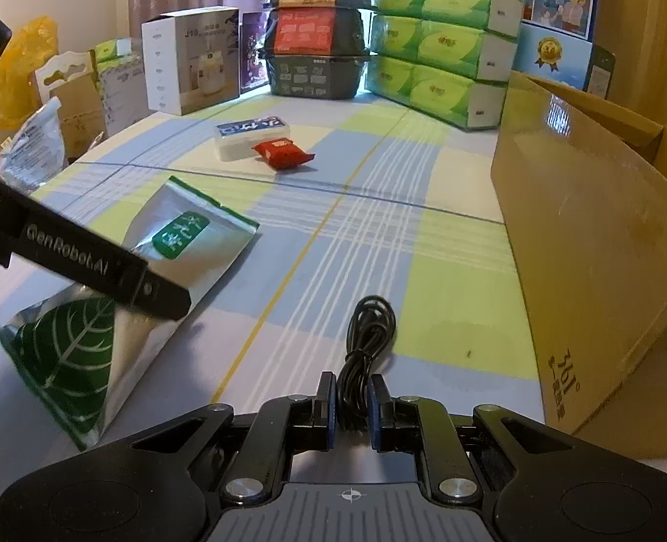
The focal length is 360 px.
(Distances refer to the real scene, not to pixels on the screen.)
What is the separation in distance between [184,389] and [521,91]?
345 millimetres

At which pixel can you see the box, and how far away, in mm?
[604,260], 124 mm

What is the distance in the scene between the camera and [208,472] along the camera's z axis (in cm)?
6.4

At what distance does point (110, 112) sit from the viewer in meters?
0.971

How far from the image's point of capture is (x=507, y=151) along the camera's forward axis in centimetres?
31.5

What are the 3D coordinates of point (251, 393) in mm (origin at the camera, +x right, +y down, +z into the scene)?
(-41, 60, 171)

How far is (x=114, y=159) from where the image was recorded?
1.366 feet

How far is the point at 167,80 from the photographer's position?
51.8 cm

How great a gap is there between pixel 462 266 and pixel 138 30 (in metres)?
2.040

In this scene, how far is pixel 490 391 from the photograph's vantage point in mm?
173

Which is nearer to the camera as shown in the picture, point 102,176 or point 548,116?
point 548,116

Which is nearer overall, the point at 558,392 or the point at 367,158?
the point at 558,392

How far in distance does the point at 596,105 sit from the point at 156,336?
0.451 metres

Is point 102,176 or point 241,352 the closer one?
point 241,352

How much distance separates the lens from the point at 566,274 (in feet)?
0.537

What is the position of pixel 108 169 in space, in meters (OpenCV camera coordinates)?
(-0.291, -0.135, 0.395)

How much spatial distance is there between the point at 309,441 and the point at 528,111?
285 millimetres

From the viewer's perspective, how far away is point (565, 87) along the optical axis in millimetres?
295

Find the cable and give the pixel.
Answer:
(367, 342)
